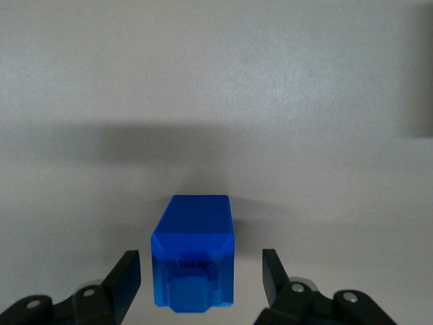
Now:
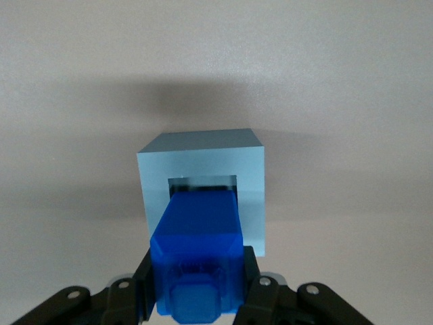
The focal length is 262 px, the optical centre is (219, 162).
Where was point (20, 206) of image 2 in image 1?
[224, 112]
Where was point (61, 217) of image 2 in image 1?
[280, 130]
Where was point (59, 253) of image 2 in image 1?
[264, 189]
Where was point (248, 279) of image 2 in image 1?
on the gripper
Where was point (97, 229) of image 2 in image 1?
[327, 150]
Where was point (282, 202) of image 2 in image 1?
out of view
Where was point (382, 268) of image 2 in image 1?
out of view
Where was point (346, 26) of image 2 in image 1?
out of view
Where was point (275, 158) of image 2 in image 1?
out of view
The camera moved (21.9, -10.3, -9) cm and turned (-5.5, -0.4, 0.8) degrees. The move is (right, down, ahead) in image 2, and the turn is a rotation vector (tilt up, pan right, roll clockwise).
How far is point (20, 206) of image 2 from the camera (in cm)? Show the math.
Same point in image 1: (224, 112)
Lens distortion: small
Corrected for the turn = (224, 112) rotated by (5.5, 0.4, -0.8) degrees = (225, 85)
Disparity in x = 225 - 20 = 205 px
Pixels from centre = 225 - 219 = 6 px
Depth = (focal length * move right - pixels from centre * move ahead) / disparity = (262 * 21.9 - 6 * (-9)) / 205 = (5737.8 - (-54)) / 205 = 5791.8 / 205 = 28.3 cm
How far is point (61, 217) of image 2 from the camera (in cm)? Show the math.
Same point in image 1: (280, 130)
Lens distortion: small
Corrected for the turn = (280, 130) rotated by (5.5, 0.4, -0.8) degrees = (282, 103)
Disparity in x = 282 - 61 = 221 px
Pixels from centre = 282 - 219 = 63 px
Depth = (focal length * move right - pixels from centre * move ahead) / disparity = (262 * 21.9 - 63 * (-9)) / 221 = (5737.8 - (-567)) / 221 = 6304.8 / 221 = 28.5 cm
